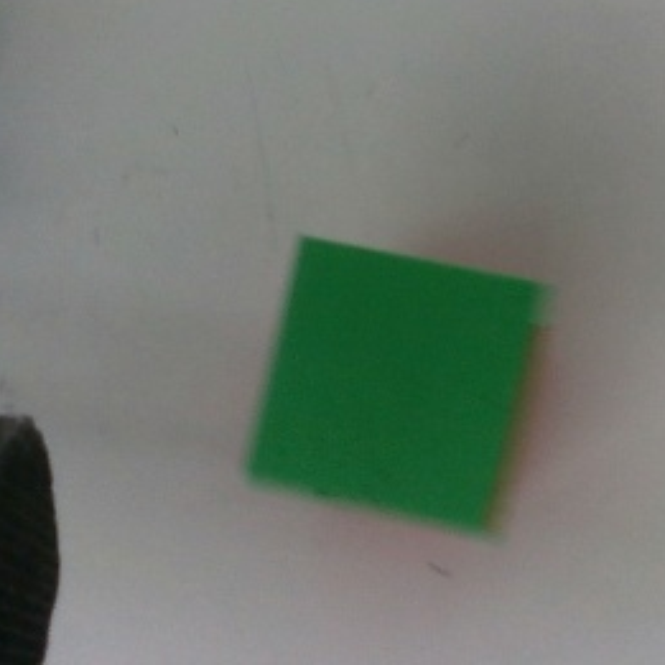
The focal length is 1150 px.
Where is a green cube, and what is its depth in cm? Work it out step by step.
Position in the image: (403, 347)
Edge pixels: (369, 503), (424, 260)
Apparent size = √((424 − 369)² + (503 − 260)²) = 249 px
Real size ≈ 4.7 cm
Depth = focal length × real size ÷ apparent size = 1150 × 4.7 ÷ 249 = 21.7 cm
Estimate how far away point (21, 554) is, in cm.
10.8
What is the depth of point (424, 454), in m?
0.217
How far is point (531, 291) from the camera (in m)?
0.222
